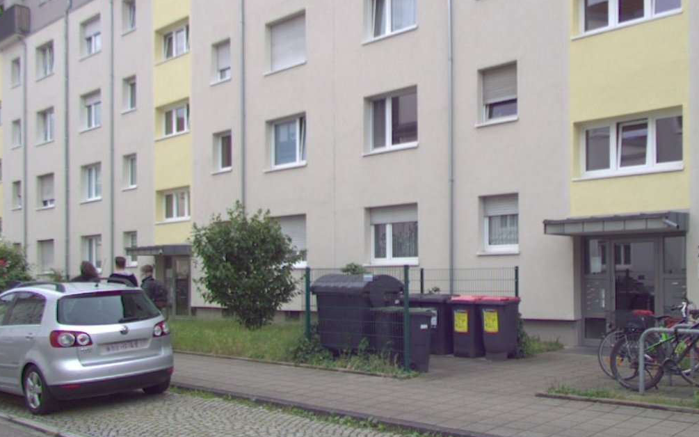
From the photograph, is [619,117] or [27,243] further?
[27,243]

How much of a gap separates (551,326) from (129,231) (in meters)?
17.0

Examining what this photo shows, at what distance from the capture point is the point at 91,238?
27.7 m

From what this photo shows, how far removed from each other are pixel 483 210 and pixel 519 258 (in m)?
1.47

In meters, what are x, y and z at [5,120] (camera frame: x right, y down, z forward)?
(-16.07, -4.39, 34.40)

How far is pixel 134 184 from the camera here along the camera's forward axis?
87.1ft

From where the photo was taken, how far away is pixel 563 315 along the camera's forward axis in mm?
13366

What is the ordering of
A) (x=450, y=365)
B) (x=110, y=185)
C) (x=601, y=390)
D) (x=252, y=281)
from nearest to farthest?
(x=601, y=390)
(x=450, y=365)
(x=252, y=281)
(x=110, y=185)

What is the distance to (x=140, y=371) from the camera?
8853mm

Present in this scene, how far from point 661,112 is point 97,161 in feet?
70.8

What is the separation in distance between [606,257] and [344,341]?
5.66m

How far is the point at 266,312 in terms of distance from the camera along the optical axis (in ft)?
52.2

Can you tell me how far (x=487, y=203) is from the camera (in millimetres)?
15040

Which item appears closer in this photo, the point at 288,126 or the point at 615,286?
the point at 615,286

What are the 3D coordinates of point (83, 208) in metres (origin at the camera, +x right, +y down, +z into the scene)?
(-10.45, -0.34, 28.44)

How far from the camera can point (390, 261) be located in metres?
17.0

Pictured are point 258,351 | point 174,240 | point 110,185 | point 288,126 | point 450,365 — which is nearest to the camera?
point 450,365

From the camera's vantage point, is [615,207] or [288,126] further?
[288,126]

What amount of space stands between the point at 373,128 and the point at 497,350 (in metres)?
7.90

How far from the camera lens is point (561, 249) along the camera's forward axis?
13.5 metres

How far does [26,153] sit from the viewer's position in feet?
107

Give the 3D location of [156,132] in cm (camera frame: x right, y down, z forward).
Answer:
(-658, -285, 2485)

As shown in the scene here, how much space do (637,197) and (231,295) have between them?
8700 mm
